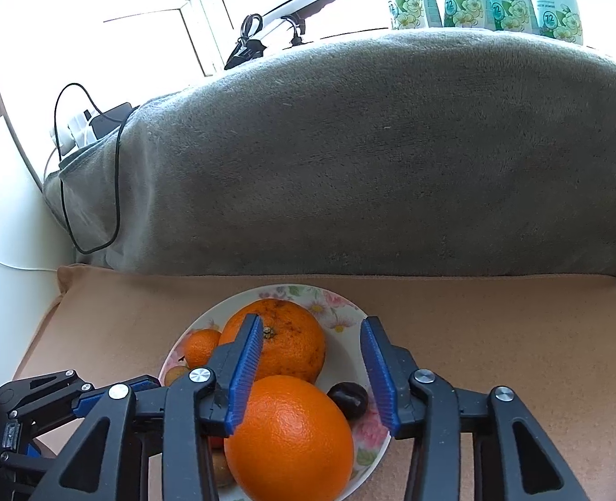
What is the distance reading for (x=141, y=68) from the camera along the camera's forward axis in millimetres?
593

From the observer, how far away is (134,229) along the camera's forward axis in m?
0.261

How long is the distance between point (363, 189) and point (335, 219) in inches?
1.25

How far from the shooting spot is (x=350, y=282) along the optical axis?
231 mm

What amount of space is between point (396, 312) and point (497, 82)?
0.170 meters

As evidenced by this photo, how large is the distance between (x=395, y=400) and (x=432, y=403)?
1.1 centimetres

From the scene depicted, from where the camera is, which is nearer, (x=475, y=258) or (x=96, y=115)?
(x=475, y=258)

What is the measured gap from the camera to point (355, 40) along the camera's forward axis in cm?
11.7

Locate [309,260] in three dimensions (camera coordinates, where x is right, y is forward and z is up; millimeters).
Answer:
(1, 231, -8)

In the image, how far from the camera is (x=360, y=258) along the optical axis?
0.215 meters

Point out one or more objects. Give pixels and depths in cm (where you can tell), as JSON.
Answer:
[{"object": "black cable", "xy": [64, 200]}, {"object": "counter", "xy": [488, 336], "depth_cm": 16.3}, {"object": "floral plate", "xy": [344, 309], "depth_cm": 19.5}, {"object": "grey blanket", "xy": [376, 156], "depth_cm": 14.8}]

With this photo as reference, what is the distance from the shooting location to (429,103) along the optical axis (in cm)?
11.8

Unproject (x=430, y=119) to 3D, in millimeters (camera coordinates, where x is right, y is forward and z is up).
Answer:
(64, 124, 68)

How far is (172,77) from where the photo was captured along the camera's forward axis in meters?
0.701

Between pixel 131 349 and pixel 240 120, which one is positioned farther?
pixel 131 349

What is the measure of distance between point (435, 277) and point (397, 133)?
12.5 centimetres

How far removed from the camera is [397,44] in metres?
0.106

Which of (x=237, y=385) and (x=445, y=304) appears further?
(x=445, y=304)
